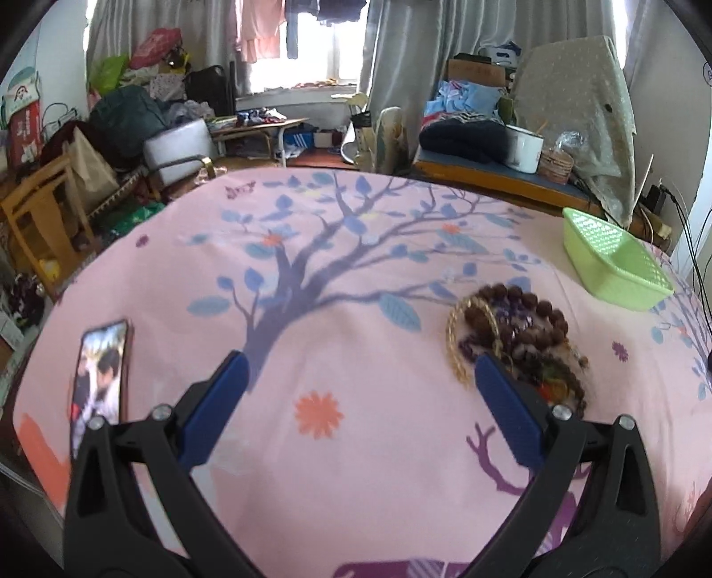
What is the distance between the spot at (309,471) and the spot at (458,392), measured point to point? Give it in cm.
11.0 cm
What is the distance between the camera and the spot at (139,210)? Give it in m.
1.046 m
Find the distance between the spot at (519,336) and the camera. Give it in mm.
175 mm
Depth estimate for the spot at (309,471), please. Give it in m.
0.128 m
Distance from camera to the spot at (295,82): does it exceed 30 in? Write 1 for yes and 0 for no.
1
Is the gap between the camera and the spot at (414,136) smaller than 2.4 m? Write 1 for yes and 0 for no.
1
